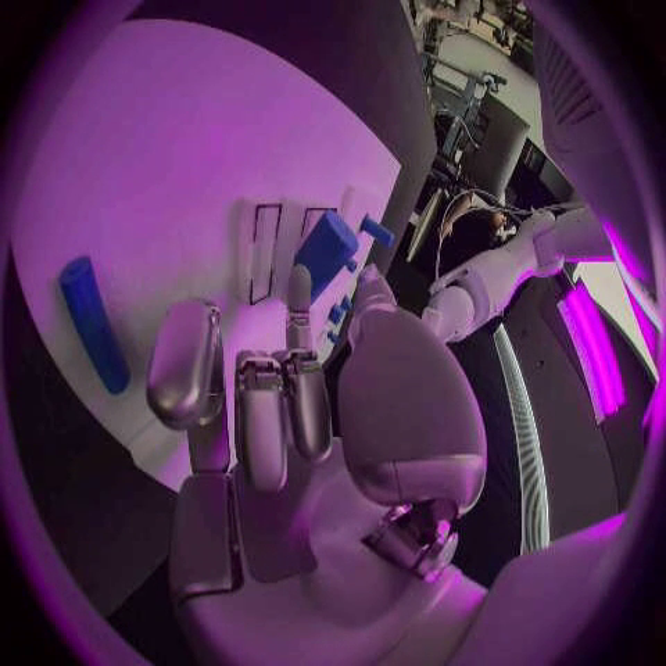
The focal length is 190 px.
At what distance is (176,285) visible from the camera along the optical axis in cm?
7.9

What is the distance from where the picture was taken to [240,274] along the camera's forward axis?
115mm

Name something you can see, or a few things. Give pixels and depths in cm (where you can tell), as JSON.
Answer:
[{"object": "blue block", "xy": [329, 251], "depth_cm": 12.0}, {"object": "blue peg", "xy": [93, 321]}]

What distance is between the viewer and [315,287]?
13.6cm

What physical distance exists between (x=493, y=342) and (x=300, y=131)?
10.371ft

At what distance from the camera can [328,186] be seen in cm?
14.1

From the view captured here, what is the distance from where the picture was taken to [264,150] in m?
0.082

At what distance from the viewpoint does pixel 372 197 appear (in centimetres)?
21.8

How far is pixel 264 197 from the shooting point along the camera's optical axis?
10.0 cm

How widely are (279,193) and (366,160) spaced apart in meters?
0.118

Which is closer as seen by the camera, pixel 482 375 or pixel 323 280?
pixel 323 280

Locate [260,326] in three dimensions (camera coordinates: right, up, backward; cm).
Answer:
(-6.2, 0.5, -16.4)

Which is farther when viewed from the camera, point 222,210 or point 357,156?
point 357,156

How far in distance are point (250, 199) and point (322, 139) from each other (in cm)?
6.6

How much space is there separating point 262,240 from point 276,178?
0.034 metres

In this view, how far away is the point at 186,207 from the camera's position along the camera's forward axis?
6.5 cm

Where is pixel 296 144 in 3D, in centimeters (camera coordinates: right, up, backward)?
(-2.0, 9.6, -9.5)

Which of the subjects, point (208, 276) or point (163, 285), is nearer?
point (163, 285)
